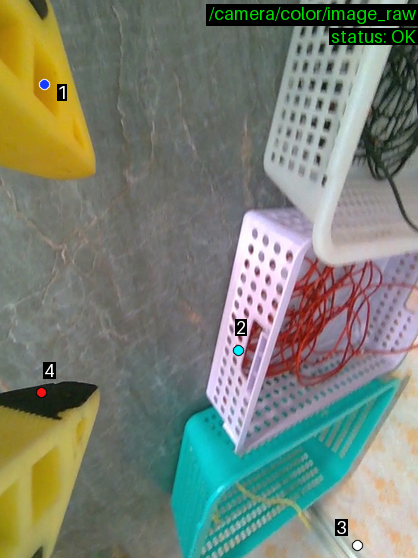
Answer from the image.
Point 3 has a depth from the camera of twenty-eight inches.
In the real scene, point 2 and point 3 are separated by twenty-six inches, point to point.
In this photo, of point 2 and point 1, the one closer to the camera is point 1.
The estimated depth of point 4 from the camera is three inches.
